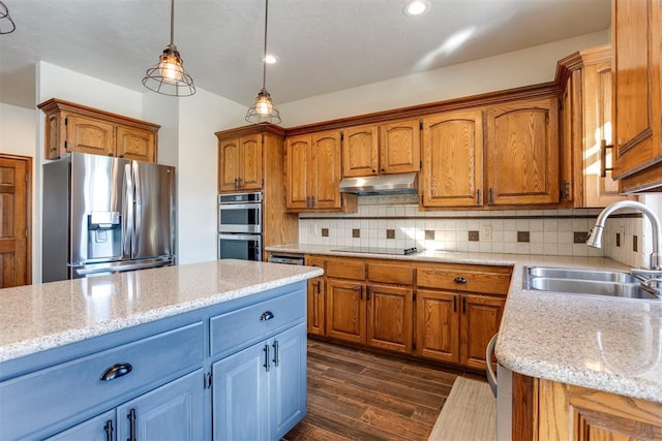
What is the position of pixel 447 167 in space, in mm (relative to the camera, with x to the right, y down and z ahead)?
(1020, -463, 2861)

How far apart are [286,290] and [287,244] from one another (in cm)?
213

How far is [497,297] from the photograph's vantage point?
7.98ft

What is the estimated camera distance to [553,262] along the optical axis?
2295 mm

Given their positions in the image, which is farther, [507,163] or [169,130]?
[169,130]

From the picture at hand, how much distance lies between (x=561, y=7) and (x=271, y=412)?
3.20 m

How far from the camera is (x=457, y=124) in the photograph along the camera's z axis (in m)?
2.81

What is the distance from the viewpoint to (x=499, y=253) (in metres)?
2.92

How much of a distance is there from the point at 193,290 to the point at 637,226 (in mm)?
2409

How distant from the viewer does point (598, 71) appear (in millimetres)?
2055

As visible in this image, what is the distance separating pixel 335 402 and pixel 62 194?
280cm

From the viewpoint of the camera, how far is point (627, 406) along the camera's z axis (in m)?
0.66

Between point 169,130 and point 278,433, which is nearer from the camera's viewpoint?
point 278,433

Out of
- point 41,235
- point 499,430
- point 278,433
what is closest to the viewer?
point 499,430

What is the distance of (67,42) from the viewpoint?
109 inches

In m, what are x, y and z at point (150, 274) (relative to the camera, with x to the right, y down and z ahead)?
(-0.97, 0.29, 1.75)

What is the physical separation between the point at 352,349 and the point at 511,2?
3.02 meters

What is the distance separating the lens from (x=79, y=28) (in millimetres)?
2568

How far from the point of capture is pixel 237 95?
157 inches

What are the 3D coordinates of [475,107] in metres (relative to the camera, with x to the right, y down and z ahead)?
(1.22, -0.95, 2.75)

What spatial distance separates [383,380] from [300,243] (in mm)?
1976

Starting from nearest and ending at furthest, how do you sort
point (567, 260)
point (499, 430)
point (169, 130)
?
1. point (499, 430)
2. point (567, 260)
3. point (169, 130)

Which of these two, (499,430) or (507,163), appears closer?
(499,430)
